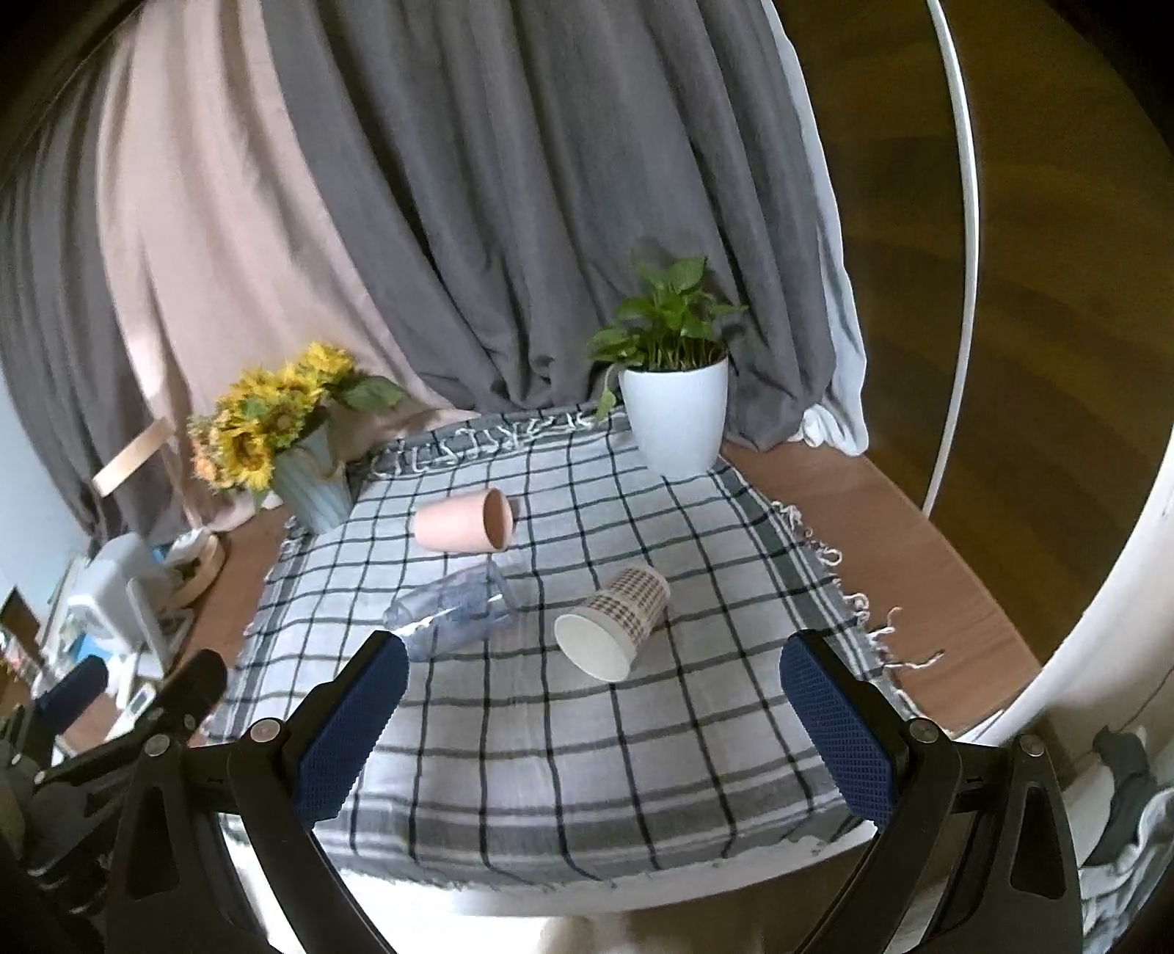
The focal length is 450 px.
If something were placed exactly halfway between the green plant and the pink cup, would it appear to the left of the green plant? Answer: yes
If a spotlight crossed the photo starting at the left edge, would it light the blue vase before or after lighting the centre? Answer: before
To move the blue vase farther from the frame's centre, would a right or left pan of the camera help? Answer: right
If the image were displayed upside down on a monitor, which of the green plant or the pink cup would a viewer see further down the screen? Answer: the green plant
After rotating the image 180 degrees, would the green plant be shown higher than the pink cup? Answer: no
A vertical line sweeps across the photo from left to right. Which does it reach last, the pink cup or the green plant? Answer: the green plant
